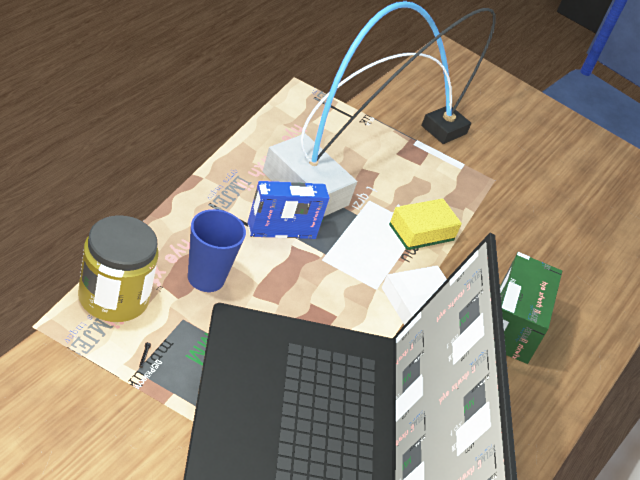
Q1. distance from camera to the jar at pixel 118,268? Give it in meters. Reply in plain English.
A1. It's about 1.28 m away.

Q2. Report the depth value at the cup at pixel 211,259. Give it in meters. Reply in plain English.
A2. Its depth is about 1.37 m.

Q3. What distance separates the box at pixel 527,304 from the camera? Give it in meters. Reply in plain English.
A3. 1.44 m or so.

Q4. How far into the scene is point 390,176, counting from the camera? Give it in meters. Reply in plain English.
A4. Roughly 1.68 m from the viewpoint.

